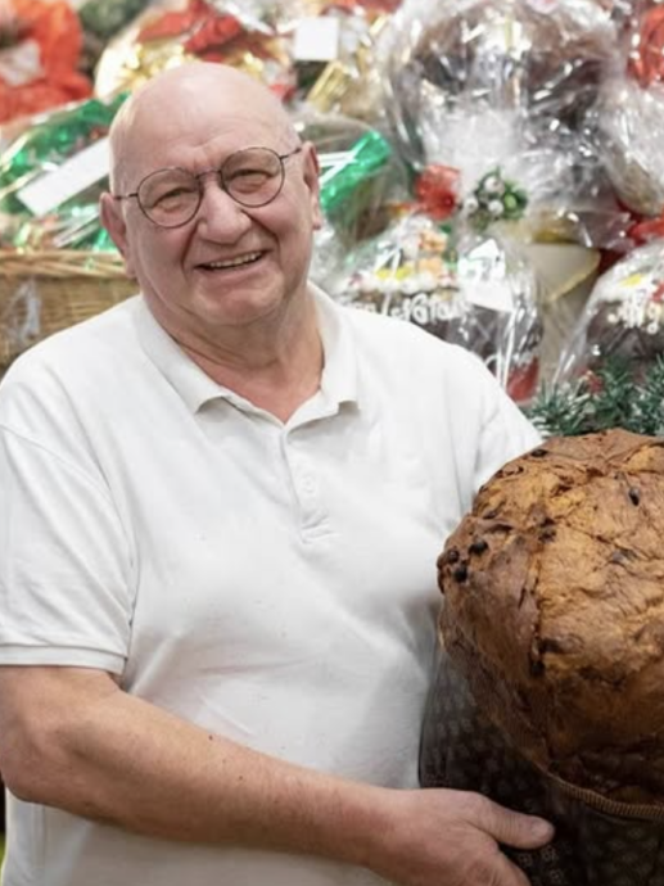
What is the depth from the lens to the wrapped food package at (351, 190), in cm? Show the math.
Edges: (308, 113), (328, 289)
True span across the line of sight ≈ 31.3 cm
Apparent span = √((328 − 308)² + (289 − 113)²) = 177 px
Focal length ≈ 1290 px
Depth = focal length × true span ÷ apparent span = 1290 × 31.3 ÷ 177 = 228.1 cm
